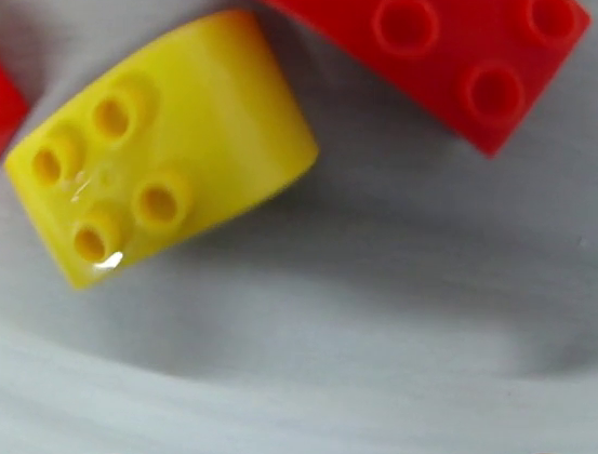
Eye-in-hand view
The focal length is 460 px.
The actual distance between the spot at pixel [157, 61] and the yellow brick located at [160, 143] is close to 0.013 metres.
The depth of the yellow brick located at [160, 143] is 0.069 metres.
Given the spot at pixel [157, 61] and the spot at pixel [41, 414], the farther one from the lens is the spot at pixel [41, 414].
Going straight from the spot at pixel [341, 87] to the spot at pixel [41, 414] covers 0.137 metres.
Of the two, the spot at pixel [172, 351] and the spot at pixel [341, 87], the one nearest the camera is the spot at pixel [341, 87].
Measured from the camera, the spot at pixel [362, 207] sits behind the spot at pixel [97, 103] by 0.024 metres.
